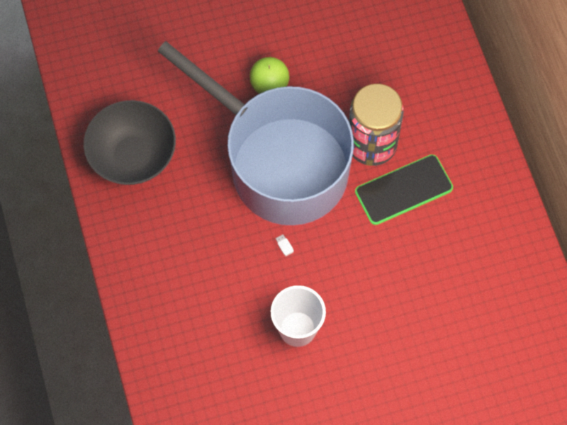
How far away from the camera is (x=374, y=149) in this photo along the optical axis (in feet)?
7.211

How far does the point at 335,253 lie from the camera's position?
7.253 feet

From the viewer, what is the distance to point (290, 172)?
7.409ft

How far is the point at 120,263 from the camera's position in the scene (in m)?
2.206

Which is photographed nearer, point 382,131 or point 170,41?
point 382,131

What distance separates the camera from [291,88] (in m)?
2.191

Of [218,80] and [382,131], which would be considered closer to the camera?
[382,131]

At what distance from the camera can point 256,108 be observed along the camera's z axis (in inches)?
87.27

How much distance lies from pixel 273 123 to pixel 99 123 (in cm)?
29.2

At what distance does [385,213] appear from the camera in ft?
7.306

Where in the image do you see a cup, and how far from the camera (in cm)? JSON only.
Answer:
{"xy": [298, 314], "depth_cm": 216.9}

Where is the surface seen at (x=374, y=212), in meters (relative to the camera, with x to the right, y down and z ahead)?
(0.150, -0.001, 2.228)

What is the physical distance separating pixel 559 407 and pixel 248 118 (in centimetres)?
68.0

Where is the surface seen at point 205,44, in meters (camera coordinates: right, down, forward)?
(-0.136, -0.292, 2.350)

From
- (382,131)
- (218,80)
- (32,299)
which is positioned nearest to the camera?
(382,131)

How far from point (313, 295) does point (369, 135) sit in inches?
10.71

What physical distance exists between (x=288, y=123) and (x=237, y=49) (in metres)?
0.170

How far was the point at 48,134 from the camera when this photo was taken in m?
3.254

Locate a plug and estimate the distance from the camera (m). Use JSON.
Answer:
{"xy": [284, 245], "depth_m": 2.207}
